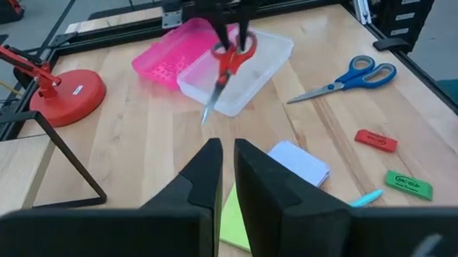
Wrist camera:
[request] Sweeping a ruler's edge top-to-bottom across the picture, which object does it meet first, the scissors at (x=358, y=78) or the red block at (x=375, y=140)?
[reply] The scissors
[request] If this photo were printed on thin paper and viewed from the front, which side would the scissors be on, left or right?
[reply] Right
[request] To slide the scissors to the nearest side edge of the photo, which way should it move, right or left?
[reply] Right
